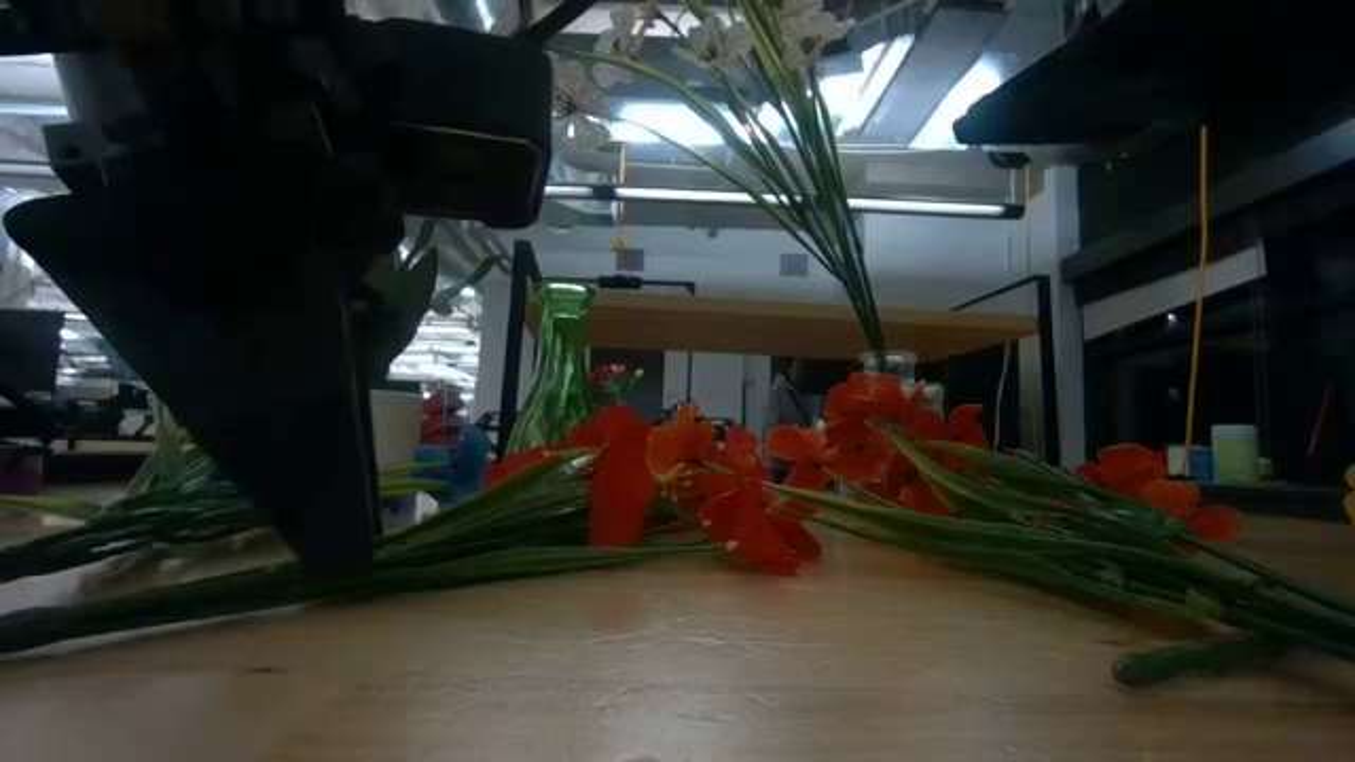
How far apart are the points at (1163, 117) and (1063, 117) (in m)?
0.032
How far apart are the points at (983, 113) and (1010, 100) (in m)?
0.010
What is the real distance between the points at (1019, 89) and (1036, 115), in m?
0.012
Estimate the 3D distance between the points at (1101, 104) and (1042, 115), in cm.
1.9
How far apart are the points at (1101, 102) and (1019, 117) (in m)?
0.027
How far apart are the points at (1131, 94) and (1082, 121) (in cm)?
1.7
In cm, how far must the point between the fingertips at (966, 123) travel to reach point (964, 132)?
1.4
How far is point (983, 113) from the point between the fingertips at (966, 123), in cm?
2.0
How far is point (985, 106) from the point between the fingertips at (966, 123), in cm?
2.0
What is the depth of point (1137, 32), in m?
0.250
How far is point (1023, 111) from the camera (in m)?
0.267
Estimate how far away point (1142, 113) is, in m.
0.249
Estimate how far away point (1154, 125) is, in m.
0.325
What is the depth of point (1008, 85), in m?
0.267
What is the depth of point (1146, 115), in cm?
24.9
